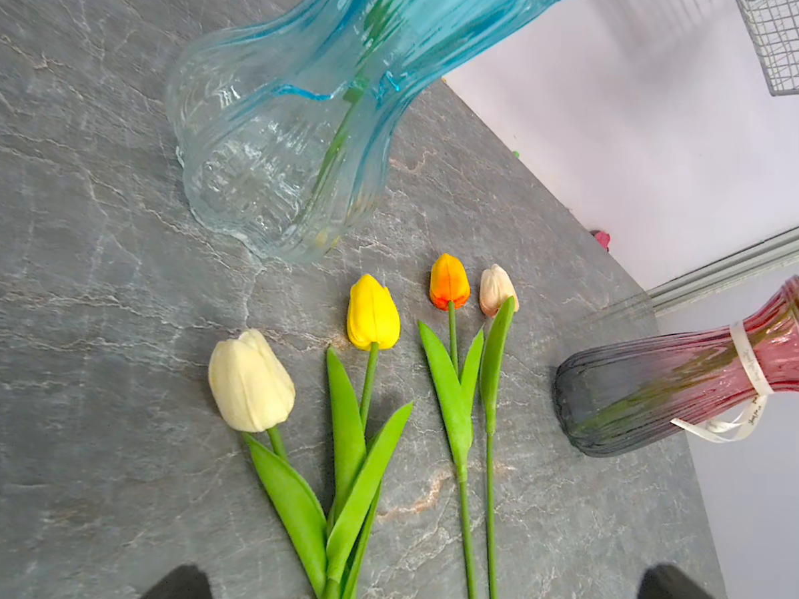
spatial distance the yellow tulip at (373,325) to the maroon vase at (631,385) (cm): 27.1
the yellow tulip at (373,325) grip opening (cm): 3.2
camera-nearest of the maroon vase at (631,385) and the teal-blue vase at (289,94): teal-blue vase
